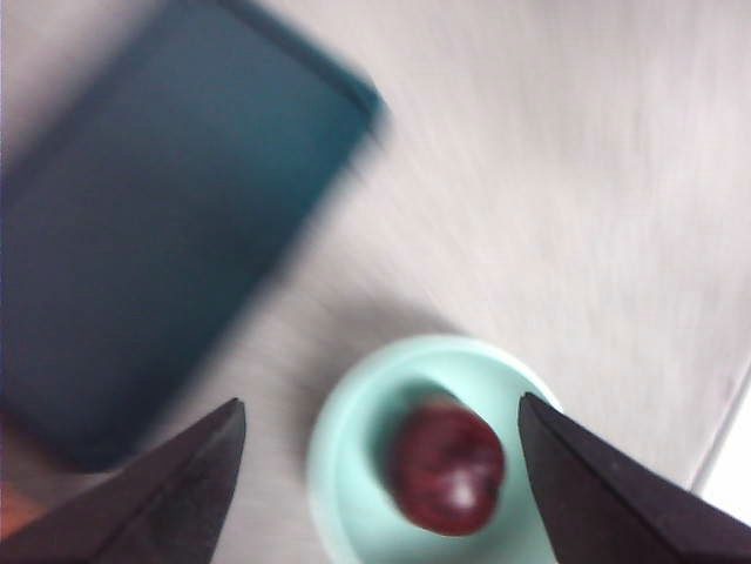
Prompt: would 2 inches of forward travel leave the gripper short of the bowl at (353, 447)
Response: yes

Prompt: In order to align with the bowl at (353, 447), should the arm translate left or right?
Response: left

